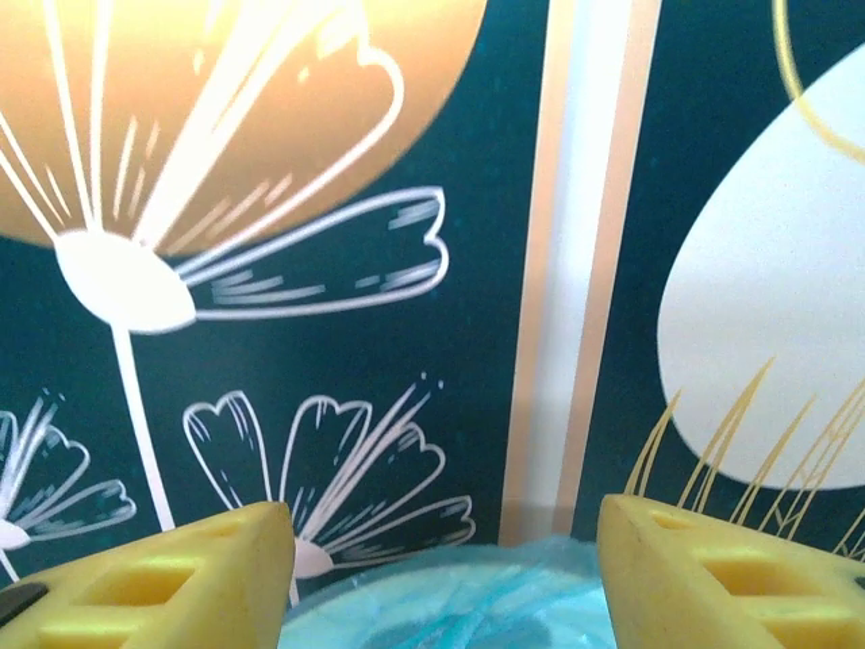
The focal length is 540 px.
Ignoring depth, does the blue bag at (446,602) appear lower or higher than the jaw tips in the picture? lower
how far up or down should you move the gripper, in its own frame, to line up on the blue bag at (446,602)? down by 0.140 m
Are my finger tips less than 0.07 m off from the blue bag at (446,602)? no
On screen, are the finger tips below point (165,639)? no
